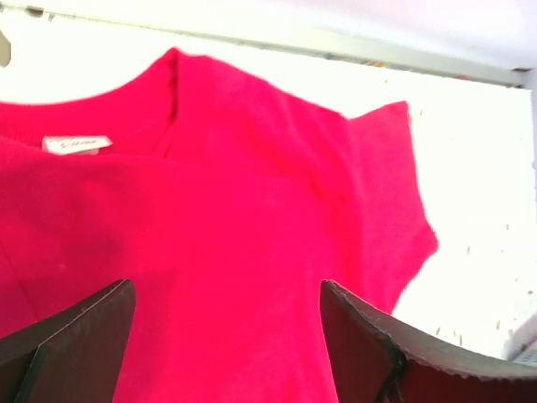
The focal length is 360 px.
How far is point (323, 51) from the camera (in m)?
0.295
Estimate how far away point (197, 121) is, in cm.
22.2
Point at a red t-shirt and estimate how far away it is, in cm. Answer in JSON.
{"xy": [236, 194], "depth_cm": 24.0}
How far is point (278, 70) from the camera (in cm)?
26.3
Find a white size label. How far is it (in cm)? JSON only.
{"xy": [55, 144], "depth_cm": 17.6}
